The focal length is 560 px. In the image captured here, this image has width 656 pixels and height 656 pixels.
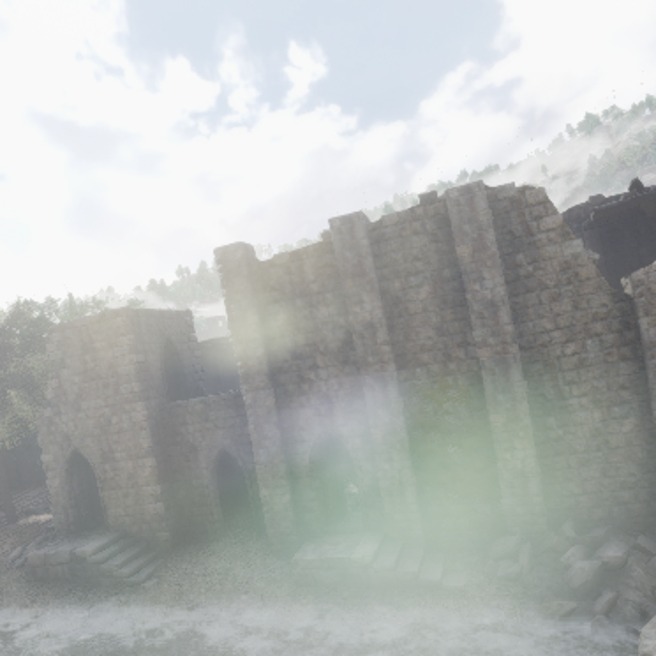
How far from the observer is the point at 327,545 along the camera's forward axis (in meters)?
20.8

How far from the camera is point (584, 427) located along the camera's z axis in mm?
19478

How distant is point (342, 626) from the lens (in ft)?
57.0

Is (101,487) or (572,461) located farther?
(101,487)

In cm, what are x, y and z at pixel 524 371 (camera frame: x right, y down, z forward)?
(678, 158, 2002)

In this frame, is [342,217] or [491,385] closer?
[491,385]

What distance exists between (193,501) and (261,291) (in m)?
10.0

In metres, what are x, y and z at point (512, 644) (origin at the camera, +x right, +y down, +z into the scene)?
(5.21, 9.03, 15.70)

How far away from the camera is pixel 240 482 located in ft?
90.2

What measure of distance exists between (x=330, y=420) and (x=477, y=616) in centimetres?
850

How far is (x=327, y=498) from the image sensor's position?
22.5 m

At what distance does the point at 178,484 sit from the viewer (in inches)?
977

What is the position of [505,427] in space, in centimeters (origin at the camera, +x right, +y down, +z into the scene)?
(611, 353, 1980)

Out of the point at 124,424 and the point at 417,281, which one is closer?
the point at 417,281

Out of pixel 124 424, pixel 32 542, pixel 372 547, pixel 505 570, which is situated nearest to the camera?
pixel 505 570

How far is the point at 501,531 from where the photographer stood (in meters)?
20.1

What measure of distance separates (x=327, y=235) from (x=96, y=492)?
16656 millimetres

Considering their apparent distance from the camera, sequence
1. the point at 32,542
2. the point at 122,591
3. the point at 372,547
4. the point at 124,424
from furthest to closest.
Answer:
the point at 32,542 > the point at 124,424 > the point at 122,591 > the point at 372,547

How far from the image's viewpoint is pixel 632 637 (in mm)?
15206

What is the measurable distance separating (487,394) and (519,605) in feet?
22.4

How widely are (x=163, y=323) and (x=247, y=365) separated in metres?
6.69

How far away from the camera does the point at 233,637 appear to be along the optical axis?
58.1 feet

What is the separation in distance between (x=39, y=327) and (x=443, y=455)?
26.1 metres
